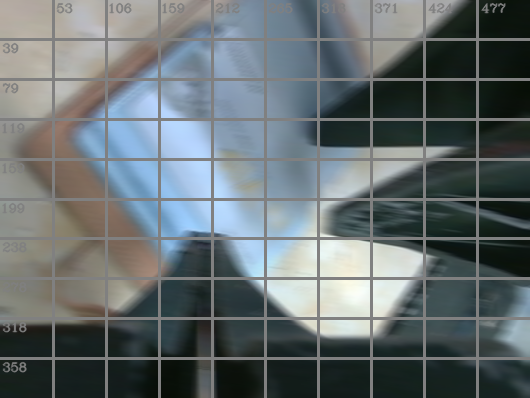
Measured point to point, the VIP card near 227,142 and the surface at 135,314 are 11.3 cm apart.
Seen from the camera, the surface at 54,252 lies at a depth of 14.7 cm.
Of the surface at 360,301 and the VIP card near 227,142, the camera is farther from the surface at 360,301.
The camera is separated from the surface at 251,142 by 19.5 cm.
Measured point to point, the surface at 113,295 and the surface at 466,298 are 27.0 cm apart.
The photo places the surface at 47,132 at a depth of 14.1 cm.
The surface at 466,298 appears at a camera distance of 34.7 cm.
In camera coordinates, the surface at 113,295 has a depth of 16.4 cm.
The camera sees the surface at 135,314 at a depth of 8.3 cm.
